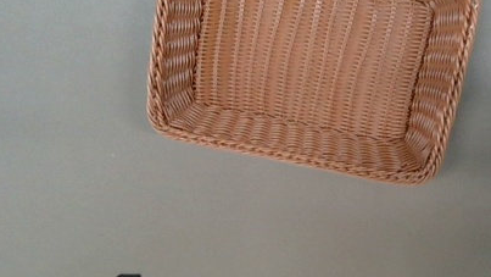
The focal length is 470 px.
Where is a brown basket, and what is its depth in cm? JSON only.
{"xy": [303, 50], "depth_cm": 57.7}
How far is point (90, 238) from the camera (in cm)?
64.5
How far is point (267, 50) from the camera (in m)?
0.578
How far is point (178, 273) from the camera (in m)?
0.653
